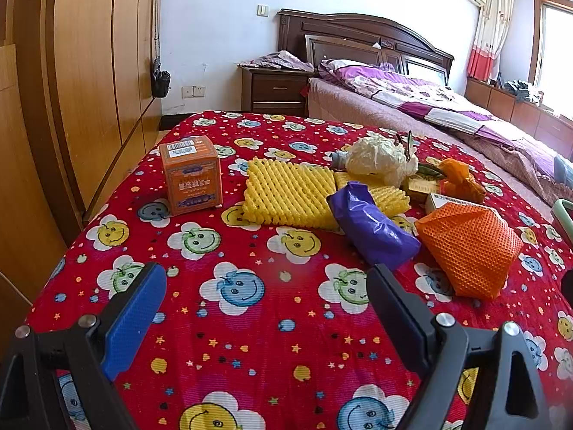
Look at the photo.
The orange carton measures 4.3 cm across.
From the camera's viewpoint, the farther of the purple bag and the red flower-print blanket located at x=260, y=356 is the purple bag.
